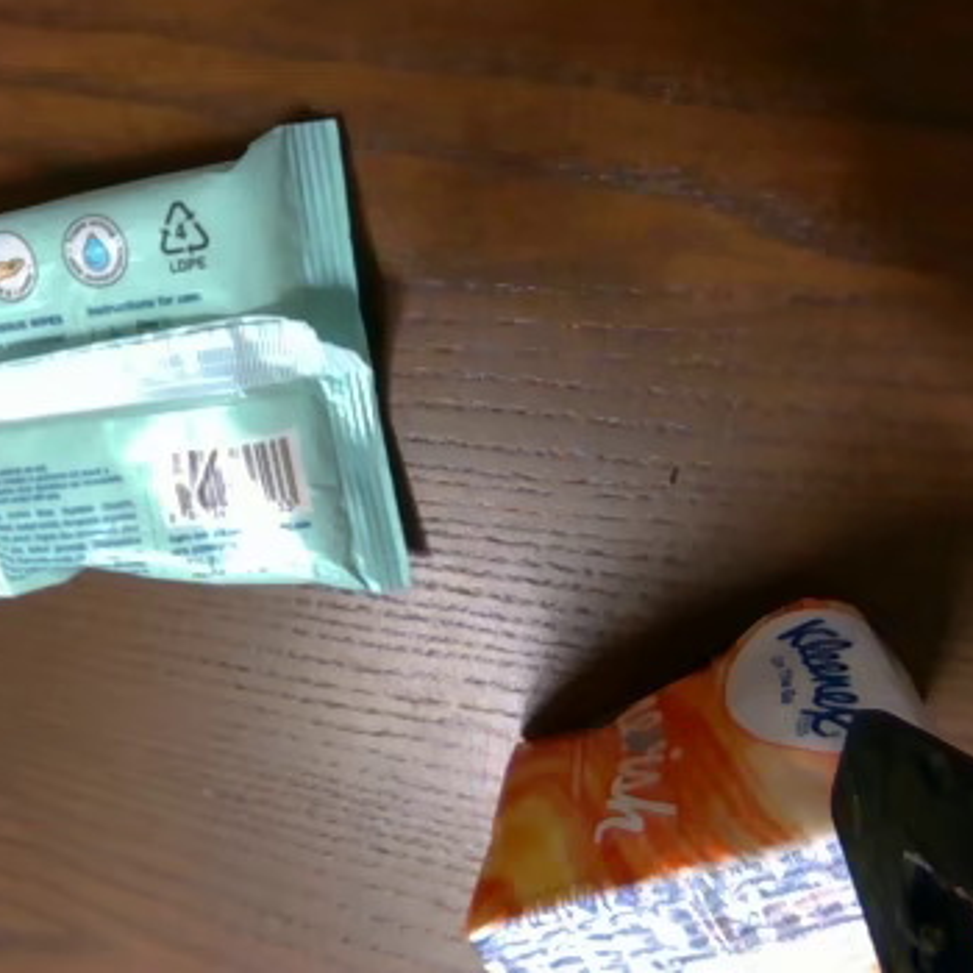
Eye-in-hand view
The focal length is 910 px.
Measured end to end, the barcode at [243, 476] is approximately 2.6cm.
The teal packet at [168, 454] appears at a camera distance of 16.9cm.
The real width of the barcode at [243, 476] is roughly 1.3cm.
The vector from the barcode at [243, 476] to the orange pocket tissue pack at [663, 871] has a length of 9.4cm.
